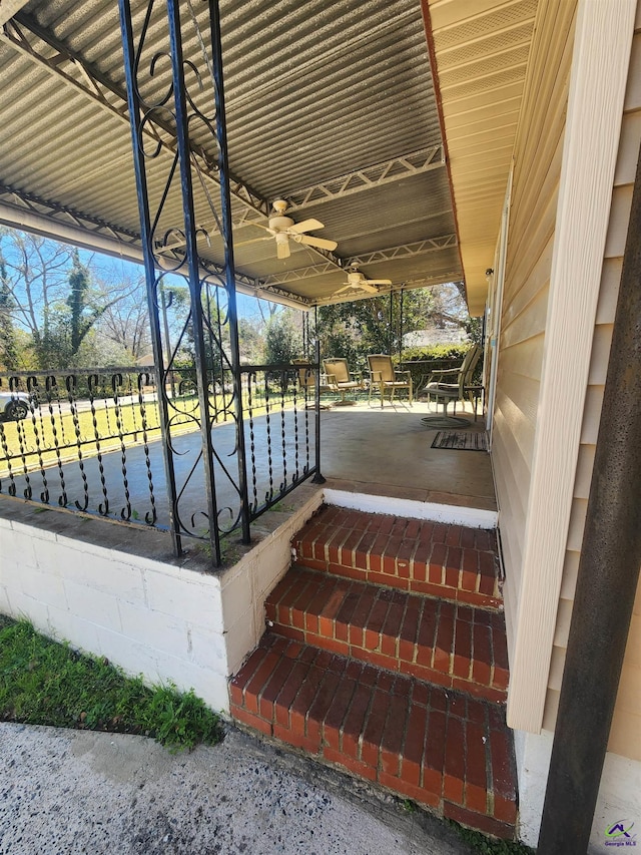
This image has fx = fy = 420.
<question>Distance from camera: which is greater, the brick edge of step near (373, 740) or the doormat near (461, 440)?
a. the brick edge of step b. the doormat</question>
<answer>b</answer>
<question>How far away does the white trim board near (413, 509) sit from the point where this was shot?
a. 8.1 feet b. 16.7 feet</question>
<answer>a</answer>
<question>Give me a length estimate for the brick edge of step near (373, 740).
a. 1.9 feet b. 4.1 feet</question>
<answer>b</answer>
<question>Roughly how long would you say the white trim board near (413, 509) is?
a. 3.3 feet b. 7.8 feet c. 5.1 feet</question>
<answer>a</answer>
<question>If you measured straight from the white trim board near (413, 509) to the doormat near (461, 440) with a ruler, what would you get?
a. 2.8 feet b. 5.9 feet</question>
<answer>b</answer>
